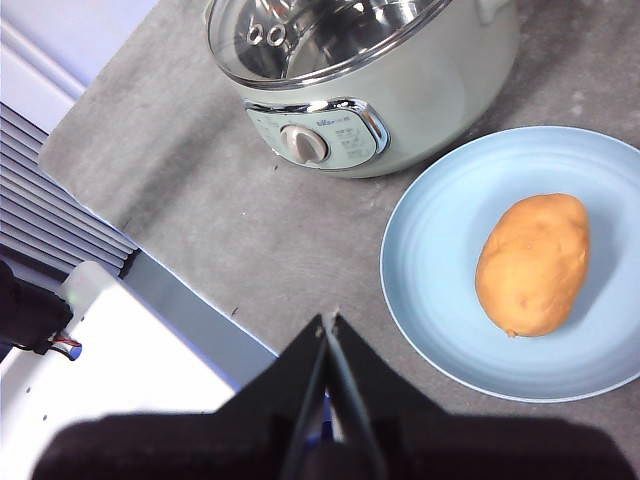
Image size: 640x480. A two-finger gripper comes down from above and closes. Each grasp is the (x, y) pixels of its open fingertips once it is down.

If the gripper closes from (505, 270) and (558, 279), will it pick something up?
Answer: No

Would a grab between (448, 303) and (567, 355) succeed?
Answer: No

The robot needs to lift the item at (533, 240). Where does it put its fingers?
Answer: [[473, 245], [602, 295]]

